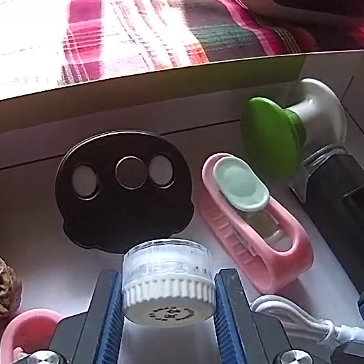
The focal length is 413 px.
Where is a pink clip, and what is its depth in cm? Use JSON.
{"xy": [254, 221], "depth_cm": 13.1}
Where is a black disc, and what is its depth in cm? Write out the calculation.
Pixel: (123, 188)
Opposite edges: (58, 208), (190, 172)
Size in pixels = √((190 - 58)² + (208 - 172)²) = 137 px
Actual size ≈ 4.7 cm
Distance from the camera = focal length × actual size / size in pixels = 413 × 4.7 / 137 = 14.2 cm
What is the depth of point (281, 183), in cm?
16.3
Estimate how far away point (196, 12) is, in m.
0.243
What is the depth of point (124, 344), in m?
0.121
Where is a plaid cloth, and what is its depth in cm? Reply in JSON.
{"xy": [33, 37], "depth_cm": 21.3}
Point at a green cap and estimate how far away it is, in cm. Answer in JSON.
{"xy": [273, 139], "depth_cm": 15.0}
